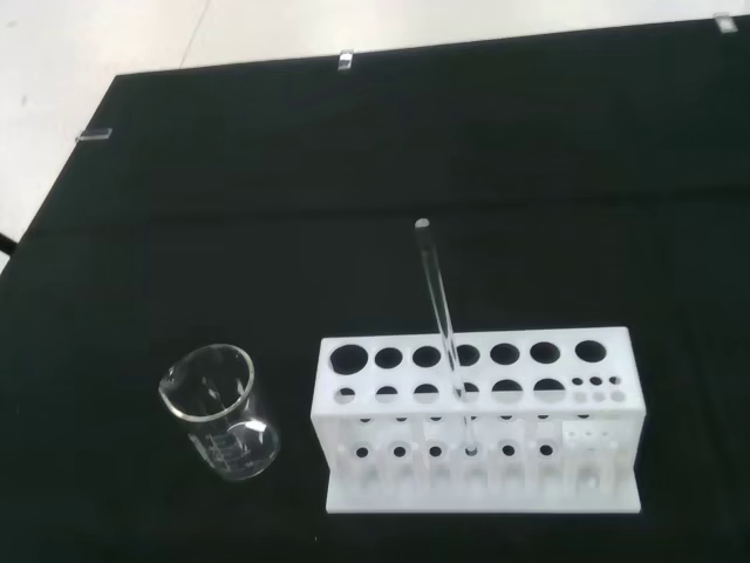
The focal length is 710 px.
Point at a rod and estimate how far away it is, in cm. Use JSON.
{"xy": [428, 251], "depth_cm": 40.5}
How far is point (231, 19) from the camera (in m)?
2.417
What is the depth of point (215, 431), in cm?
51.8
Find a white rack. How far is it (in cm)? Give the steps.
Pixel: (553, 405)
Opposite edges: (313, 419), (642, 419)
Apparent span = 642 − 313 = 329 px
Physical span ≈ 22.5 cm
Depth = focal length × physical span / apparent span = 710 × 22.5 / 329 = 48.6 cm
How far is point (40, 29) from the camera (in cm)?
252.0
